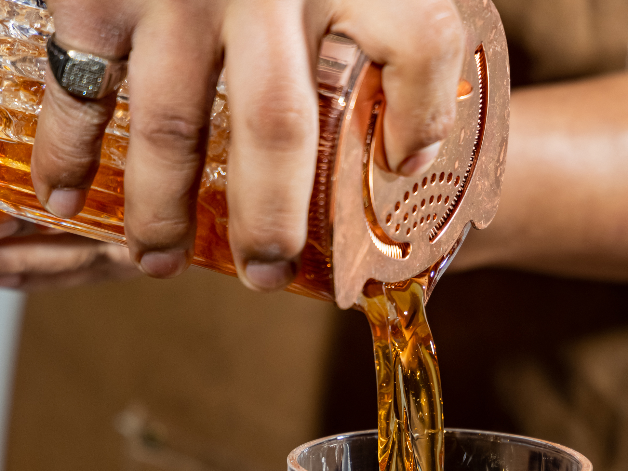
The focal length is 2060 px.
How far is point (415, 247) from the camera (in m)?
0.57
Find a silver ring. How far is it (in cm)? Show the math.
Location: (85, 71)
Opposite edges: (47, 59), (121, 83)
Apparent size = √((121 − 47)² + (83 − 59)²) = 78 px
True size ≈ 2.0 cm
Depth = focal length × true size / apparent size = 2060 × 2.0 / 78 = 52.8 cm
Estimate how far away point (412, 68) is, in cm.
51.5
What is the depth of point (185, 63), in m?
0.52
